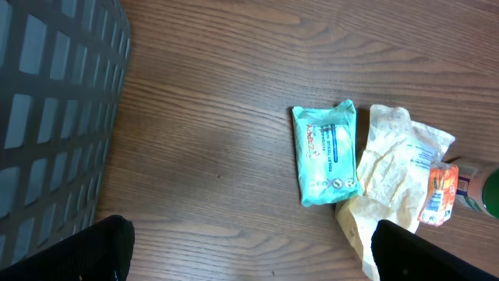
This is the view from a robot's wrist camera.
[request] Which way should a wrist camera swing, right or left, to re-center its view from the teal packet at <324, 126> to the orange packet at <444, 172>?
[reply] Right
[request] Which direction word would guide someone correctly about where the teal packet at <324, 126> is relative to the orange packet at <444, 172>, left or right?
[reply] Left
